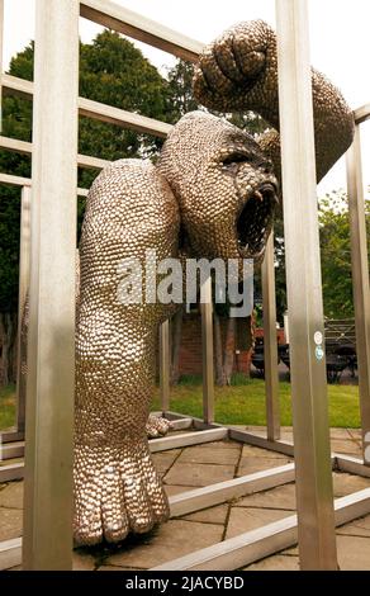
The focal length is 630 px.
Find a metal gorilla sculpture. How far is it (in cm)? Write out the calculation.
Location: (150, 218)
Edge pixels: (77, 542), (267, 28)
Span in the image = sqrt((267 - 77)^2 + (542 - 28)^2) = 548 px
Physical span: about 362.3 cm
Depth = focal length * physical span / span in the image = 630 * 362.3 / 548 = 416.5 cm
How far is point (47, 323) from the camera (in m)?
2.50
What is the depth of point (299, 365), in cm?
285.8
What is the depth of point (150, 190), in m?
4.27
